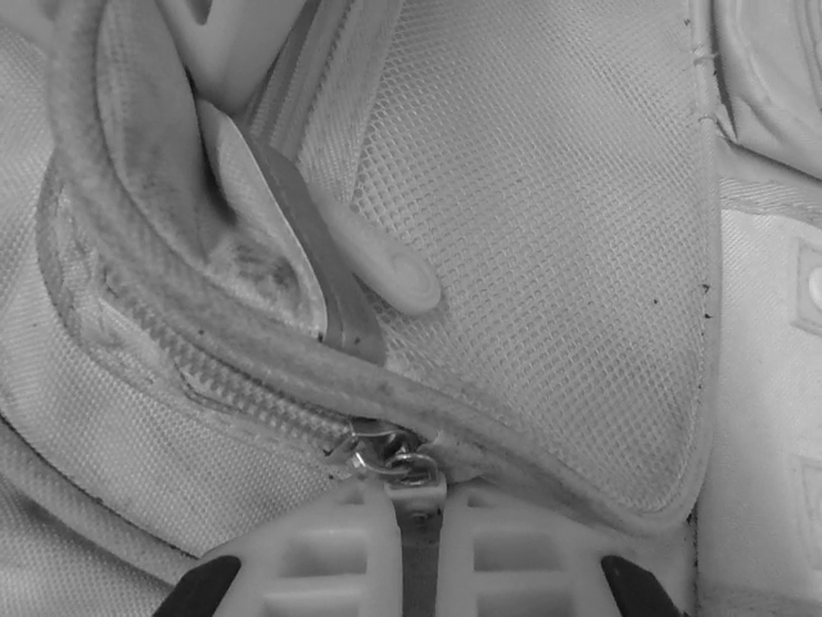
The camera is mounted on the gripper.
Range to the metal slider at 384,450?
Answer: 8cm
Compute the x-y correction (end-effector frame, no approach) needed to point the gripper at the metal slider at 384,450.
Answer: 0cm to the left, 2cm up
